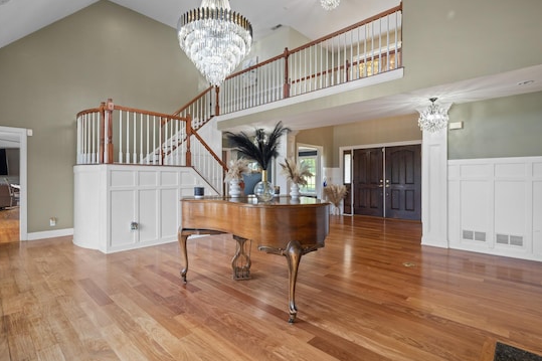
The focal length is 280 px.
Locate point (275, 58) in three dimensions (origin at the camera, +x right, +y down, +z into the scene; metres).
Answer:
(0.06, -2.65, 6.14)

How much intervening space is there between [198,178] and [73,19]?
171 inches

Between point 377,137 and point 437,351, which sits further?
point 377,137

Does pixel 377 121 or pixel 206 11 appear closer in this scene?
pixel 206 11

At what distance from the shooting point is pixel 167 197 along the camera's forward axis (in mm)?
4985

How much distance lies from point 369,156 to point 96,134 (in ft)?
23.3

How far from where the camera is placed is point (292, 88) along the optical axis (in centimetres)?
680

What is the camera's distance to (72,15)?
564cm

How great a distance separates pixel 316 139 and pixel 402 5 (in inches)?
177

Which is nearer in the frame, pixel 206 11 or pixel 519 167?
pixel 206 11

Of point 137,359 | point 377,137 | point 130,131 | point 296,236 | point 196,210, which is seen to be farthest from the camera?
point 377,137

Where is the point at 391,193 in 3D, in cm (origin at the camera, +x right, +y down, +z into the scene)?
(336, 37, 818)

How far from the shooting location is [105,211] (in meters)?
4.23

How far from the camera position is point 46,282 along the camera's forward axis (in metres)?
2.97

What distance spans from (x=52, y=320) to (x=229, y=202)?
1745 millimetres

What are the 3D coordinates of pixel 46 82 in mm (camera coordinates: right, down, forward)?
(-4493, -1951, 5291)

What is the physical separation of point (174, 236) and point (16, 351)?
3.30m

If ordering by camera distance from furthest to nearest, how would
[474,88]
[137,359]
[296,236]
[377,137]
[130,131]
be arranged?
[377,137], [130,131], [474,88], [296,236], [137,359]

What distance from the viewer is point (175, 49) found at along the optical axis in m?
7.53

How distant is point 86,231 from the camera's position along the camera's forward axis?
455cm

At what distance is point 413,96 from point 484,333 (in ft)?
11.0

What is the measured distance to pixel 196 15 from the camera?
331cm

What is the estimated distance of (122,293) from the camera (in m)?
2.75
